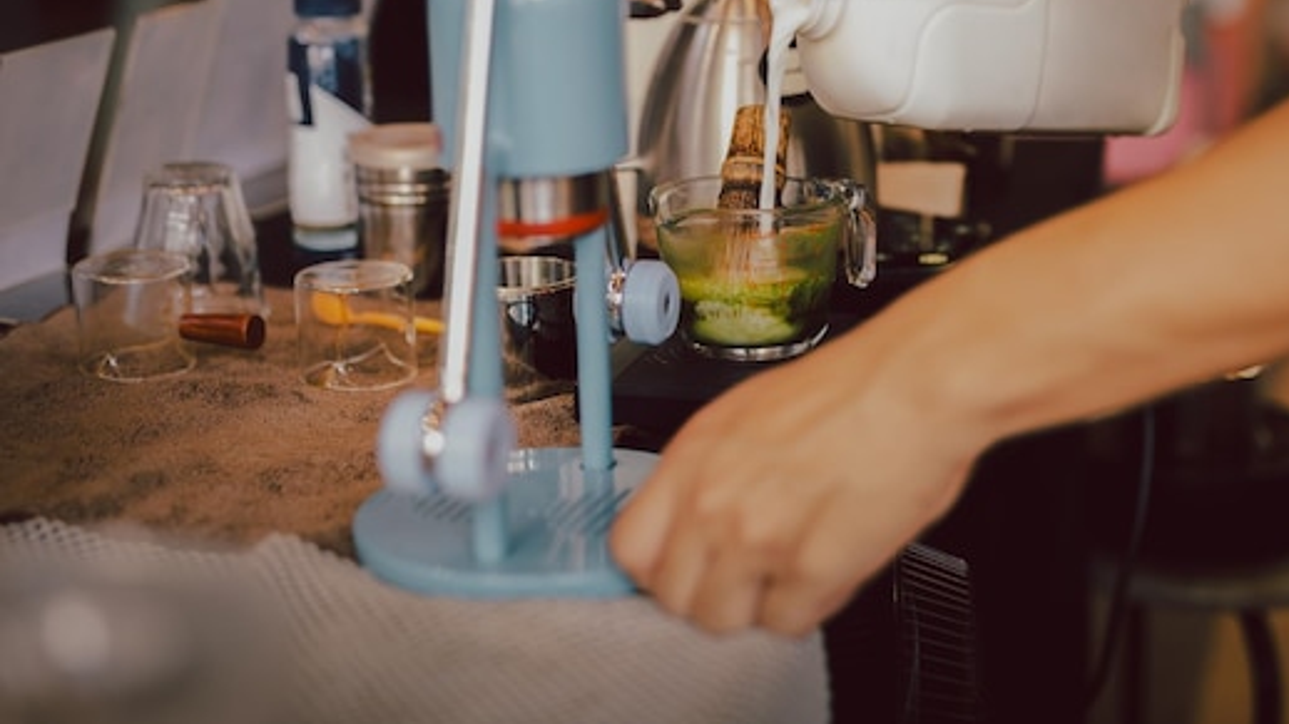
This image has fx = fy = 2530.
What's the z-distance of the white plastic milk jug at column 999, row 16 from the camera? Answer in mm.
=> 1233 mm.
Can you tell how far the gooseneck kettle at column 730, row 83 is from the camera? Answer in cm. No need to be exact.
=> I'd estimate 133 cm.
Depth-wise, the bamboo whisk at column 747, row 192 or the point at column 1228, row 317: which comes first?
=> The point at column 1228, row 317, it seems.
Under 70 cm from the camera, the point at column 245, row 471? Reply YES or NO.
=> NO
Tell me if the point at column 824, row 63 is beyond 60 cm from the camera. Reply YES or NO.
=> YES
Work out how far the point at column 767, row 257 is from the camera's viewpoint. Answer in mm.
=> It's about 1165 mm away.
